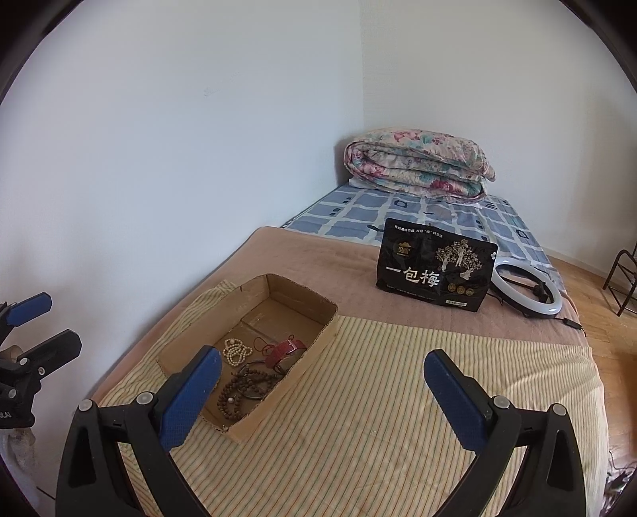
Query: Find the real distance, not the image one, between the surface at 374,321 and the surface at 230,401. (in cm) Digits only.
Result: 28.0
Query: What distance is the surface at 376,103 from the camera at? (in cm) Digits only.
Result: 126.4
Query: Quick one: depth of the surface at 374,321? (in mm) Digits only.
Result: 433
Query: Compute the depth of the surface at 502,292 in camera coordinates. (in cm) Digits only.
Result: 44.7
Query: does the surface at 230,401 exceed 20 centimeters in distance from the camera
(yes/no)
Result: yes
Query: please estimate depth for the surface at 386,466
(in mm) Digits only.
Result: 228
